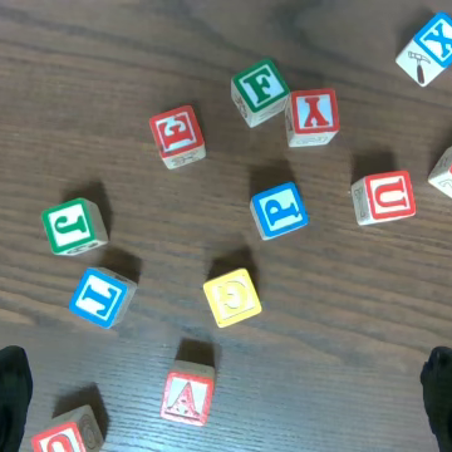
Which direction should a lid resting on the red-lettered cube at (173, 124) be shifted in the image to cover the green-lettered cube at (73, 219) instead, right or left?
left
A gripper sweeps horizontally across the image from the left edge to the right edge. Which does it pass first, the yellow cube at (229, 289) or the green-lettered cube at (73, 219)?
the green-lettered cube
